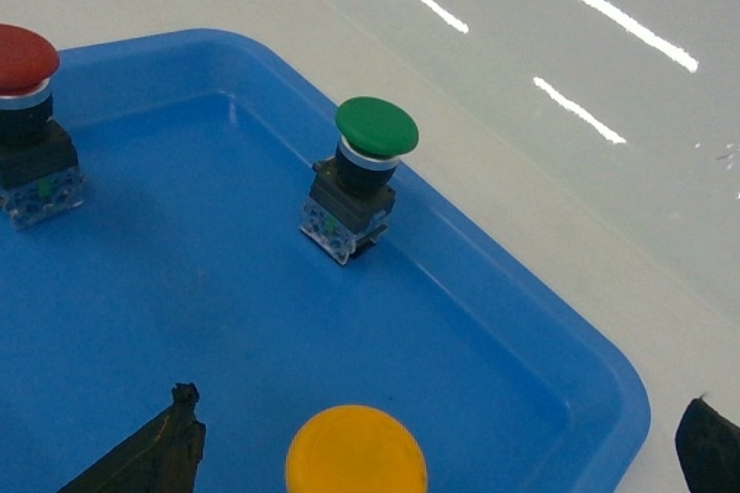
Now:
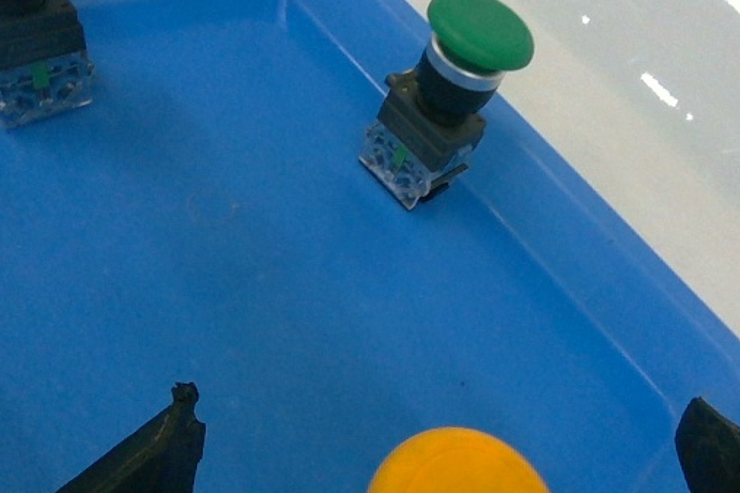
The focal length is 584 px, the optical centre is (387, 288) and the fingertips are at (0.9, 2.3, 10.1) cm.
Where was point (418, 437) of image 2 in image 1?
[324, 412]
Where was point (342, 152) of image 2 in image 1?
[286, 223]
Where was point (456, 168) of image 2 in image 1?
[376, 229]
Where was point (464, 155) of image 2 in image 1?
[381, 218]
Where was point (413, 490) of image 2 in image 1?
[318, 443]
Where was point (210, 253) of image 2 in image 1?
[183, 310]
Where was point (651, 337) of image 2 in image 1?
[545, 350]
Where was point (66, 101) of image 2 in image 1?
[63, 204]
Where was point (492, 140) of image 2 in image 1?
[405, 205]
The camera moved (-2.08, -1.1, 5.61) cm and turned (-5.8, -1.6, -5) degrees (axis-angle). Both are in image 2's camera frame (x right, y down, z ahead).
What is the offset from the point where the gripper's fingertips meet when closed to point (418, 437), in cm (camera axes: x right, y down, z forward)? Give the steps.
Match in image 1: (324, 412)
Lens distortion: small
Without the rotation = (324, 412) rotated by (5.8, 1.6, 5) degrees = (333, 346)
Disparity in y = 346 - 437 = -91 px
Pixels from centre = 346 - 288 = 58 px
Depth = (focal length * move down - pixels from centre * move ahead) / disparity = (584 * (-1.1) - 58 * 5.61) / (-91) = (-642.4 - 325.38) / (-91) = -967.78 / (-91) = 10.6 cm
Right of the camera = (x - centre x) * depth / focal length = (418 - 387) * 10.6 / 584 = 0.6 cm
Down from the camera = (y - centre y) * depth / focal length = (437 - 288) * 10.6 / 584 = 2.7 cm
From the fingertips = (right, down, depth) - fingertips = (0.6, 2.7, 10.6) - (0.9, 2.3, 10.1) = (-0.3, 0.4, 0.5) cm
Between the fingers? yes
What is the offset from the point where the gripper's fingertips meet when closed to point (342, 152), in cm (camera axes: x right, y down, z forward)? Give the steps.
Match in image 1: (286, 223)
Lens distortion: small
Without the rotation = (286, 223) rotated by (5.8, 1.6, 5) degrees = (310, 155)
Disparity in x = 310 - 342 = -32 px
Pixels from centre = 310 - 387 = -77 px
Depth = (focal length * move right - pixels from centre * move ahead) / disparity = (584 * (-2.08) - (-77) * 5.61) / (-32) = (-1214.72 - (-431.97)) / (-32) = -782.75 / (-32) = 24.5 cm
Right of the camera = (x - centre x) * depth / focal length = (342 - 387) * 24.5 / 584 = -1.9 cm
Down from the camera = (y - centre y) * depth / focal length = (152 - 288) * 24.5 / 584 = -5.7 cm
From the fingertips = (right, down, depth) - fingertips = (-1.9, -5.7, 24.5) - (0.9, 2.3, 10.1) = (-2.8, -8.0, 14.4) cm
Between the fingers? no
